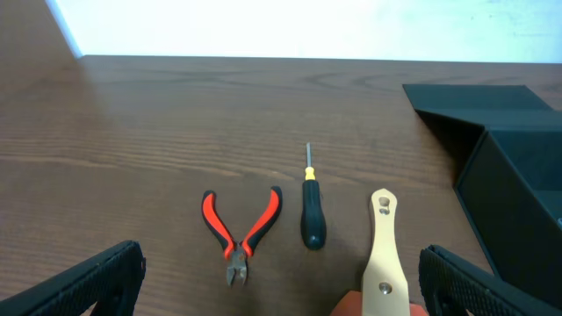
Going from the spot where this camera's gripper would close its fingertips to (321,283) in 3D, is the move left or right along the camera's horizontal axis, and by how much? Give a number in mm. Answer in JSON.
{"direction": "right", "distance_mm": 34}

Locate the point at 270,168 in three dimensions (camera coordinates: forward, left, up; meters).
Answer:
(0.349, 0.016, -0.013)

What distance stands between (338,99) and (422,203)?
230 mm

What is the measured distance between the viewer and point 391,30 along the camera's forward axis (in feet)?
1.825

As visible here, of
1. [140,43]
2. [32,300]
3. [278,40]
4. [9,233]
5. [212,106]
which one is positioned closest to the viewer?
[32,300]

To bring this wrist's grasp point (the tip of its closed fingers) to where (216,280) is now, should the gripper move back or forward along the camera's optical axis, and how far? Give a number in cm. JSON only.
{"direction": "forward", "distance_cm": 15.0}

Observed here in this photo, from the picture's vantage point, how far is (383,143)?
37.8cm

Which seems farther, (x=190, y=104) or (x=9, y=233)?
(x=190, y=104)

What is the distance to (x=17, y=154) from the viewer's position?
1.282 feet

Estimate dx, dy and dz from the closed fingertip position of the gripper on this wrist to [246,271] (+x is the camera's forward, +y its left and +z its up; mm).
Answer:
(149, 31, -64)

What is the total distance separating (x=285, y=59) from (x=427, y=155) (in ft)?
1.207

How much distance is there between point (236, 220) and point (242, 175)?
6.6 centimetres

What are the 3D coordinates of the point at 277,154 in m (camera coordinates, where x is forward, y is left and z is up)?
(0.368, 0.008, 0.005)

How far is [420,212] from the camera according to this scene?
0.954 ft

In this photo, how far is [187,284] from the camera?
9.60 inches

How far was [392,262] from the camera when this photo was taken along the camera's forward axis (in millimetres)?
235

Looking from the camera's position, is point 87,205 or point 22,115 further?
point 22,115

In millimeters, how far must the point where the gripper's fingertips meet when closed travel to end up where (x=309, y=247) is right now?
171

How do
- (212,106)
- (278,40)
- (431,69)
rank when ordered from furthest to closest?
(278,40) → (431,69) → (212,106)

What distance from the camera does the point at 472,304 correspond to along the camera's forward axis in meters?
0.070

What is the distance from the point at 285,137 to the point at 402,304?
247mm

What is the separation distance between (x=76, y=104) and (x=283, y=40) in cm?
40.6

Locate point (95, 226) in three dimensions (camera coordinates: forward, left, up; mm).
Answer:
(294, 195, -70)

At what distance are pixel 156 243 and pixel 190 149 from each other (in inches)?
5.64

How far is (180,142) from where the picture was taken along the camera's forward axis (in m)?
0.396

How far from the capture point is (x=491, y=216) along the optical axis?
250 millimetres
